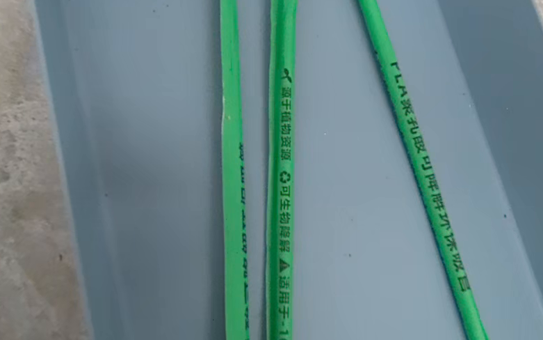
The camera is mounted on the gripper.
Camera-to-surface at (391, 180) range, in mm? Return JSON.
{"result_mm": 190}

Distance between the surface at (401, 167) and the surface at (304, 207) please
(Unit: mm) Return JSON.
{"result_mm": 46}

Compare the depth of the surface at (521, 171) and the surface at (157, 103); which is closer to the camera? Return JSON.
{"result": "surface at (157, 103)"}

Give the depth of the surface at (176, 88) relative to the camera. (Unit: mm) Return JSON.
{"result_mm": 167}

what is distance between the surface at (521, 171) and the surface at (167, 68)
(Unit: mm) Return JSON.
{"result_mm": 151}

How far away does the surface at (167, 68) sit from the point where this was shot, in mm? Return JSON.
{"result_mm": 168}

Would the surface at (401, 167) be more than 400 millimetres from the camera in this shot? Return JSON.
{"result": false}

